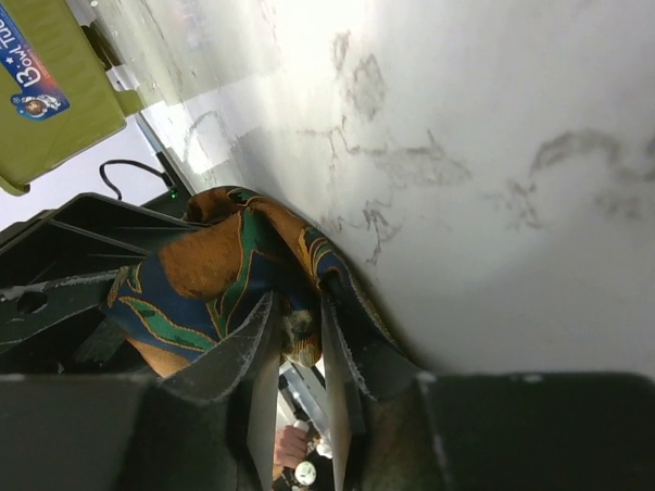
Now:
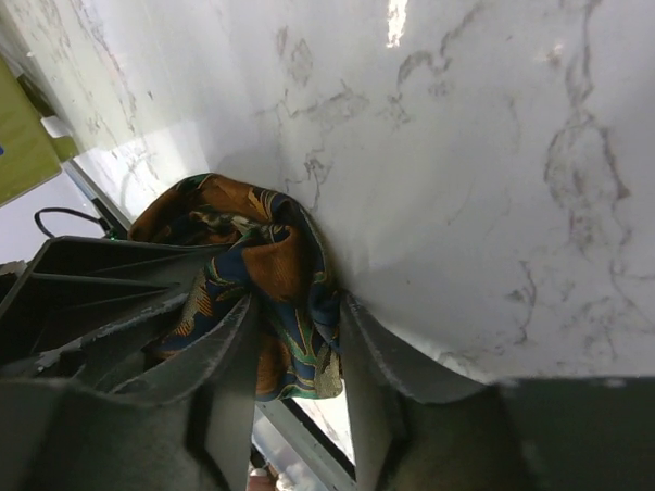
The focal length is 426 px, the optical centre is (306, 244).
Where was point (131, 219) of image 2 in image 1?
[193, 181]
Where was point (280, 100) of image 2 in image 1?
[336, 127]
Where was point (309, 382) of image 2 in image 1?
moved
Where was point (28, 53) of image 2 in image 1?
[92, 2]
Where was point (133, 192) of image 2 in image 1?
[189, 159]
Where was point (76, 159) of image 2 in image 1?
[142, 112]
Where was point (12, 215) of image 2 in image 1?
[86, 161]
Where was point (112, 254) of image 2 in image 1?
moved
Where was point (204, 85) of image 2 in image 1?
[246, 79]
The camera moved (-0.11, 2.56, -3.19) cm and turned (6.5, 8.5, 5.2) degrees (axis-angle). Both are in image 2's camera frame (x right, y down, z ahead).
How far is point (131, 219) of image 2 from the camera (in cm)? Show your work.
In image 1: (193, 181)
Lens distortion: small
With the camera's turn undone = (193, 181) rotated by (-6.5, -8.5, -5.2) degrees = (120, 242)
Shift in y = 242 − 219 = 23 px
Pixels from centre = 242 − 244 = -2 px
Depth = (focal length × move down − pixels from centre × move ahead) / shift = (426 × 2.56 − (-2) × (-3.19)) / 23 = (1090.56 − 6.38) / 23 = 1084.18 / 23 = 47.1 cm
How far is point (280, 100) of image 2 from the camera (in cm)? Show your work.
In image 1: (336, 127)
Lens distortion: small
With the camera's turn undone = (336, 127) rotated by (-6.5, -8.5, -5.2) degrees = (264, 178)
Shift in y = 178 − 100 = 78 px
Pixels from centre = 178 − 244 = -66 px
Depth = (focal length × move down − pixels from centre × move ahead) / shift = (426 × 2.56 − (-66) × (-3.19)) / 78 = (1090.56 − 210.54) / 78 = 880.02 / 78 = 11.3 cm
